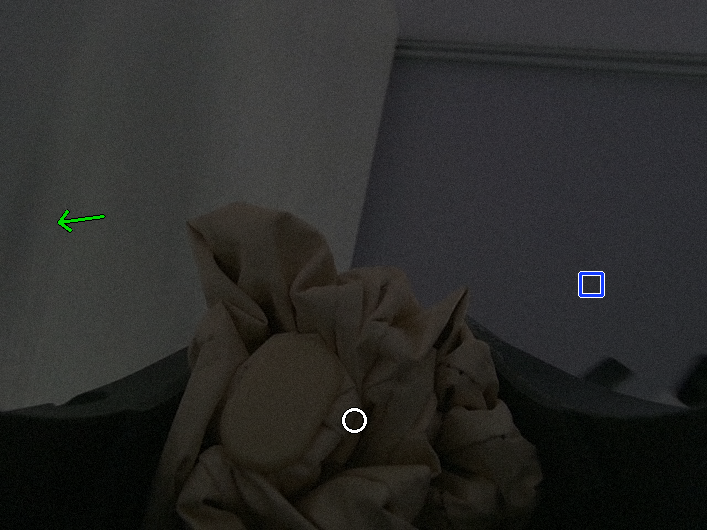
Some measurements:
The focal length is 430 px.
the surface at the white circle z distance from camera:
8 cm
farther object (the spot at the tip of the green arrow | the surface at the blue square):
The surface at the blue square
